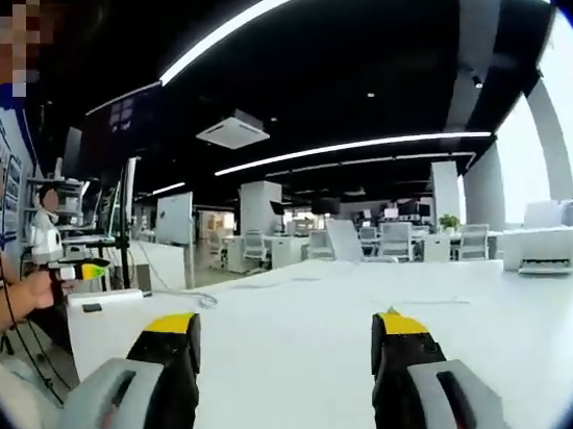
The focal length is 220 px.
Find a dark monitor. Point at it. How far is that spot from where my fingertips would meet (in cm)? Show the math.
Where the fingertips would meet: at (303, 306), depth ≈ 12.8 cm
Dark monitor: at (324, 205), depth ≈ 456.9 cm
Ahead = object depth − fingertip depth = 456.9 − 12.8 = 444.1 cm
Right of the fingertips ≈ 80.5 cm
Down from the fingertips ≈ -30.0 cm
Straight-line distance = √(ahead² + right² + down²) = √(444.1² + 80.5² + (-30.0)²) = 452.3 cm
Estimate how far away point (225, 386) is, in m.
0.191
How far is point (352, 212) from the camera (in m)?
5.307
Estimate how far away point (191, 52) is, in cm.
152.5
